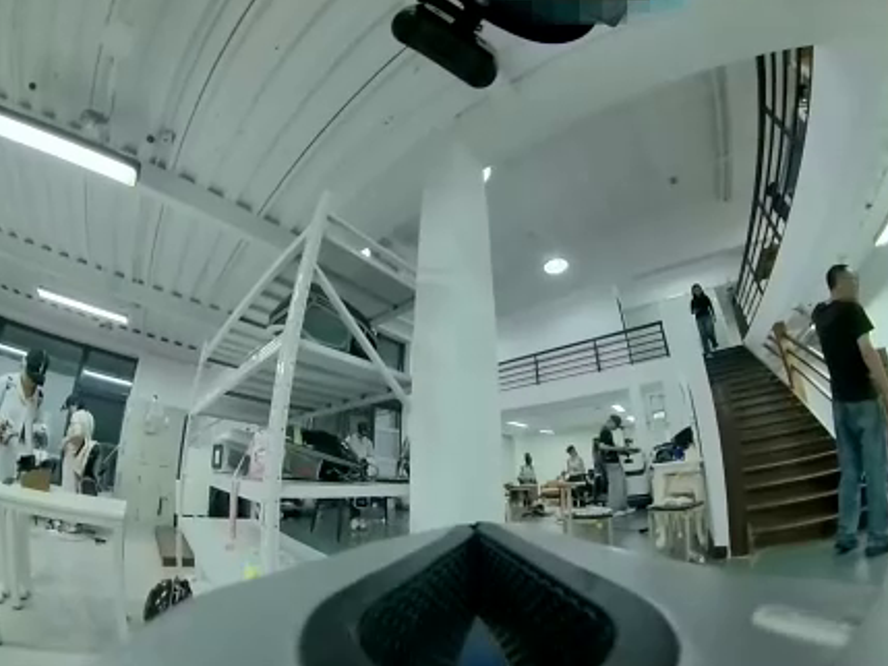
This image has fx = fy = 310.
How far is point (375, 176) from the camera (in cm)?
198.2
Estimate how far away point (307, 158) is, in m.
1.767
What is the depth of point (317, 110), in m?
1.429
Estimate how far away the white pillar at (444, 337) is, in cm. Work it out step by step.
Real span ≈ 30.2 cm
Opposite edges: (412, 338), (495, 336)
Span in the image = sqrt((495 - 412)^2 + (338 - 336)^2) = 83 px
Depth = focal length * real span / span in the image = 310 * 30.2 / 83 = 112.8 cm
